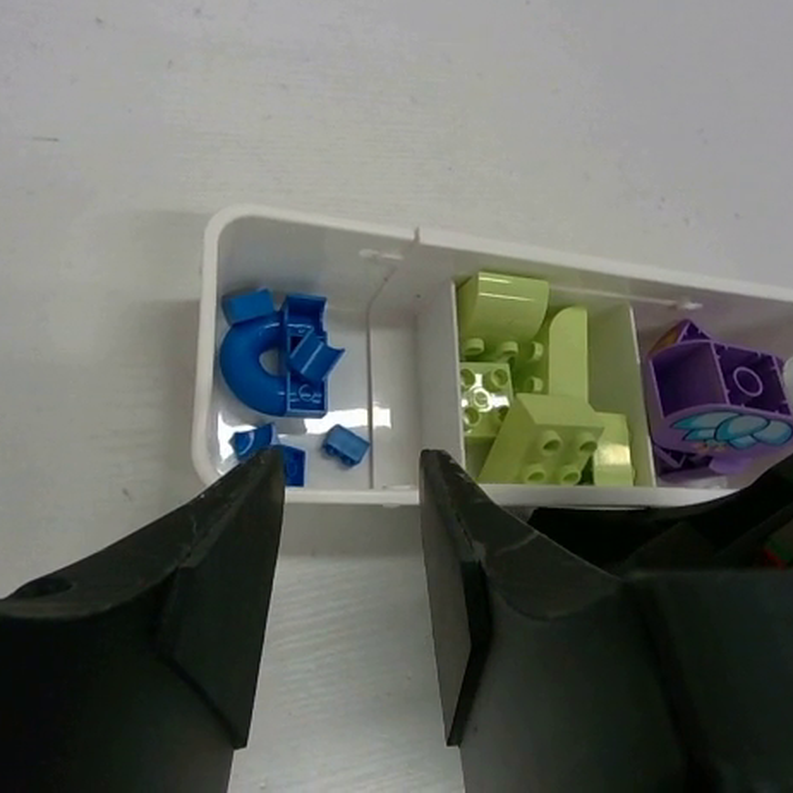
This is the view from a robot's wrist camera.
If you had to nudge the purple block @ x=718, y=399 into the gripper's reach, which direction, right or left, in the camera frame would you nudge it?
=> left
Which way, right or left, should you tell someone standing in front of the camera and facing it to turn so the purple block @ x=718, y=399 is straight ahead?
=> left
